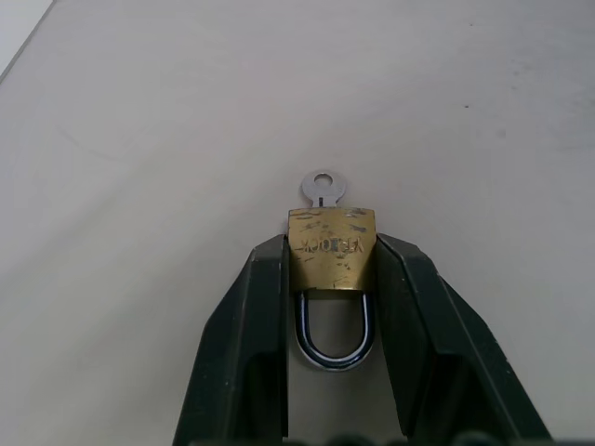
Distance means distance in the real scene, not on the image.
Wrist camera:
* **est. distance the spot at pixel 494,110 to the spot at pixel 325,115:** 5.3 centimeters
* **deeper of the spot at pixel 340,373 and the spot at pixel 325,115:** the spot at pixel 325,115
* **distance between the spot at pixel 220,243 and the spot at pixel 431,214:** 5.5 centimeters
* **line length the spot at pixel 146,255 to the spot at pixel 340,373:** 5.9 centimeters
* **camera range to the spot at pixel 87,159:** 11.4 centimeters
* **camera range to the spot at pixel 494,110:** 11.5 centimeters
